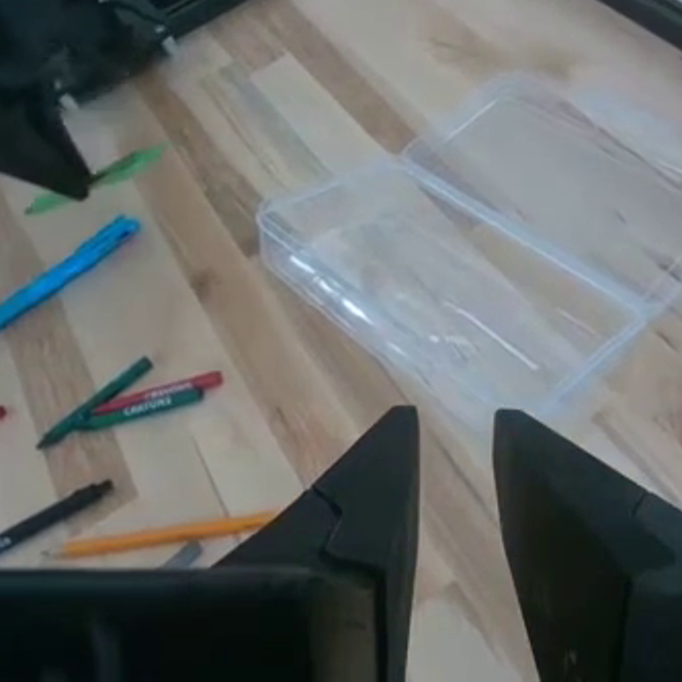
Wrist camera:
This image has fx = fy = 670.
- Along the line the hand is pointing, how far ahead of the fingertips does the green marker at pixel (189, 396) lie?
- It's 28.3 centimeters.
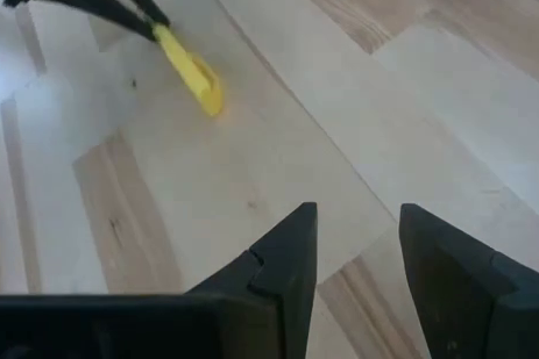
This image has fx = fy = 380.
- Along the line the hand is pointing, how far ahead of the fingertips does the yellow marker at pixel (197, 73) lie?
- It's 12.3 centimeters.
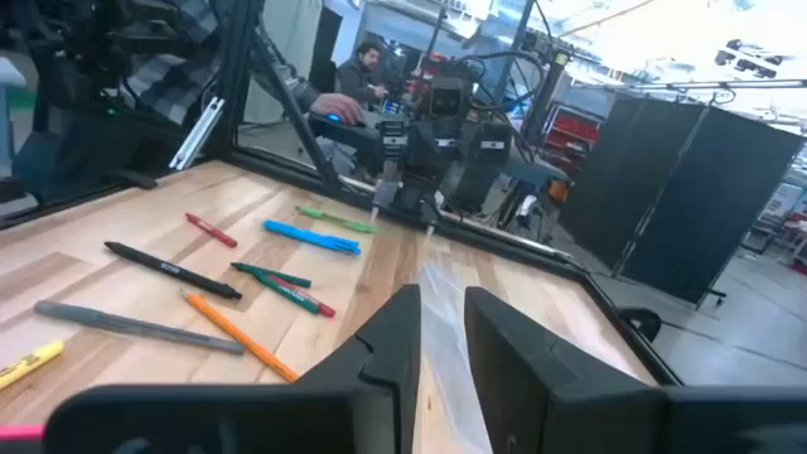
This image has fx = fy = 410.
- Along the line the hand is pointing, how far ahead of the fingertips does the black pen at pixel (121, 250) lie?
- It's 26.6 centimeters.
